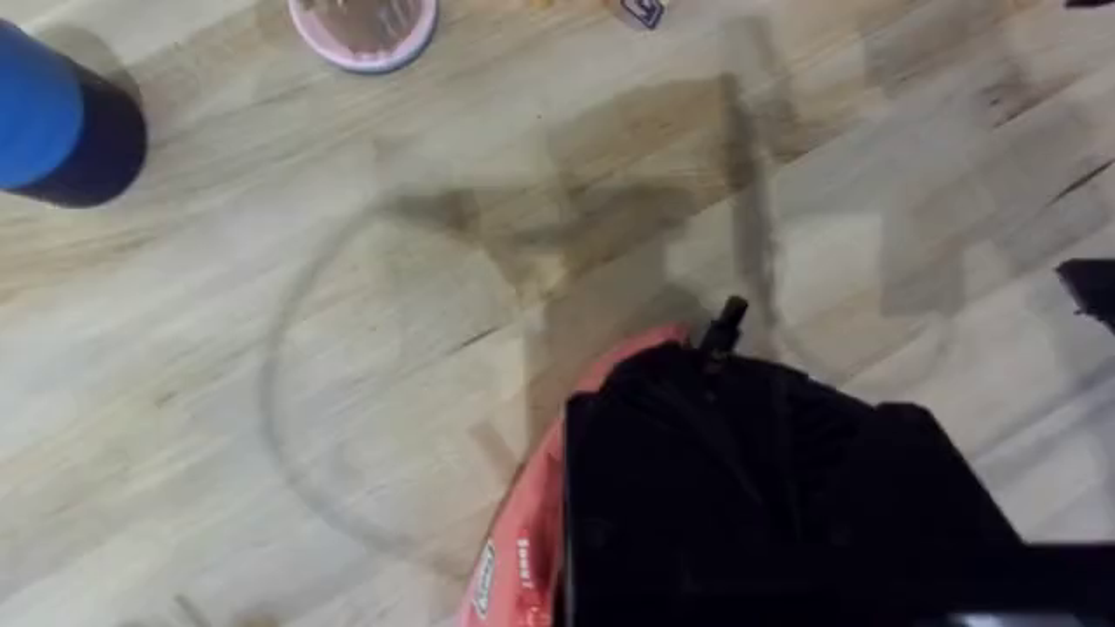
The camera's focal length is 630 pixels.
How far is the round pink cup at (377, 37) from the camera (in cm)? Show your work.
Real size ≈ 6.9 cm
Endpoints: (304, 37), (431, 37)
Apparent size = 431 − 304 = 127 px
Distance from the camera = focal length × real size ÷ apparent size = 630 × 6.9 ÷ 127 = 34.2 cm
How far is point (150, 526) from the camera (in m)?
0.358
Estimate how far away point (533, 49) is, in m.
0.378
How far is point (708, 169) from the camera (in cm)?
38.8
